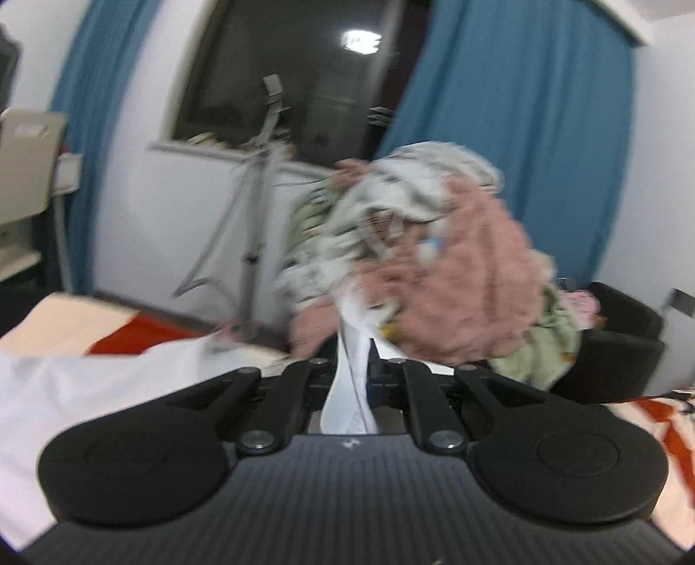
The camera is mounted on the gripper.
### Tell me the distance between the camera and the spot at (473, 219). No need to be exact. Reply in plain English.
The picture puts the spot at (473, 219) at a depth of 0.8 metres.

### How far is the spot at (352, 13) from me, looking through this camera? No need to be exact. Reply in plain English.
Along the camera's viewing axis, the spot at (352, 13) is 1.2 metres out.

### is the spot at (618, 174) further away than 0.6 metres from cam
(Y/N)
Y.

### Estimate how far from the lens the spot at (484, 100) is. No need to be exact. Reply in plain English.
Relative to the camera, the spot at (484, 100) sits at a depth of 1.2 metres.

### Camera-to-spot at (238, 4) range? No need to be exact. Reply in plain English.
Seen from the camera, the spot at (238, 4) lies at a depth of 1.1 metres.

### I'd like to know the distance between the spot at (618, 174) and the spot at (352, 13). No need to be exact. Reply in plain English.
The spot at (618, 174) and the spot at (352, 13) sit about 1.7 metres from each other.

### Depth reading at the spot at (236, 132)? No need to be exact. Reply in plain English.
Looking through the camera, the spot at (236, 132) is about 1.4 metres away.

### Need depth of the spot at (157, 296) from the camera. No need to be exact. Reply in plain English.
The spot at (157, 296) has a depth from the camera of 1.4 metres.

